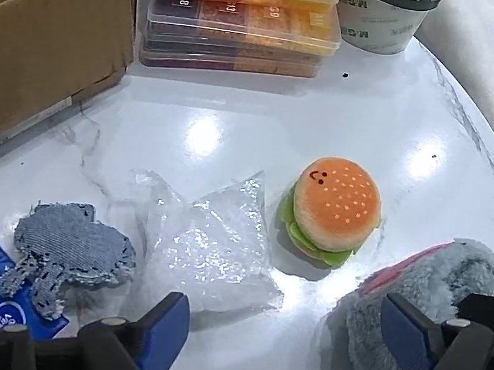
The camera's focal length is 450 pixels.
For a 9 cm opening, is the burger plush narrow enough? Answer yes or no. Yes.
